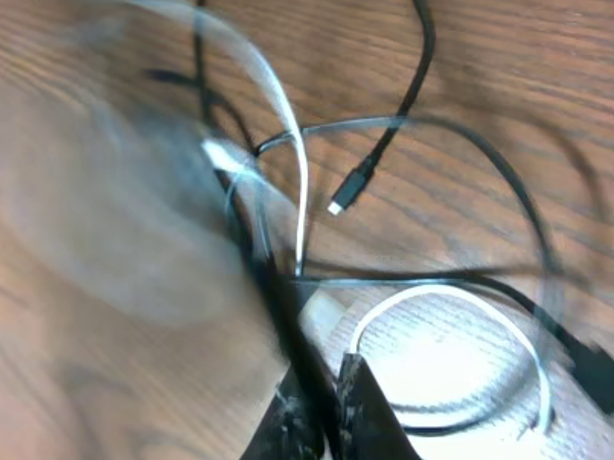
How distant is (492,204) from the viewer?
0.232 meters

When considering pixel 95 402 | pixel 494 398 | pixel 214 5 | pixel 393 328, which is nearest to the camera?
pixel 494 398

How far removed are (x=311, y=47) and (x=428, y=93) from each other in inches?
3.09

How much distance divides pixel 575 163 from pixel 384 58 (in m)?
0.109

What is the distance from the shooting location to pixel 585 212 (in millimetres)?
211

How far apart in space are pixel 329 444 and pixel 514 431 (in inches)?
7.74

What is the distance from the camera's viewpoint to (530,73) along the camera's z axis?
222 mm

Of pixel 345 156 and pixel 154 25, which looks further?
pixel 154 25

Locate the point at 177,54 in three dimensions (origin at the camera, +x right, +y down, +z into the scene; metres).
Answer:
(-0.090, -0.122, 0.344)

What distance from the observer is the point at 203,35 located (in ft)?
1.084

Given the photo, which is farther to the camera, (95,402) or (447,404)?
(95,402)

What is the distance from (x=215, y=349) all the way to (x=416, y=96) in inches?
7.94

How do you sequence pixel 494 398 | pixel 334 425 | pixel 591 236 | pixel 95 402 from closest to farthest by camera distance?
pixel 334 425, pixel 591 236, pixel 494 398, pixel 95 402

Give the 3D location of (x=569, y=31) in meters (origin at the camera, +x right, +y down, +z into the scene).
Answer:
(0.115, -0.087, 0.214)

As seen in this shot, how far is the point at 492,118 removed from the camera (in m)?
0.231

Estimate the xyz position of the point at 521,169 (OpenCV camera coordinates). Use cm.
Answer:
(9.9, -2.8, 22.5)

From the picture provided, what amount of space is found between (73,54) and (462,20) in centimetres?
32.0

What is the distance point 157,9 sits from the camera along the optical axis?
0.354 m

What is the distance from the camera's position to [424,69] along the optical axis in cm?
24.9

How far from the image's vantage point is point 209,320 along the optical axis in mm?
329

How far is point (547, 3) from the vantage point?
0.716 feet

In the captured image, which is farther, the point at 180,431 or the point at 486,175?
the point at 180,431

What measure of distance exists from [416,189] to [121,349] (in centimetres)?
26.0
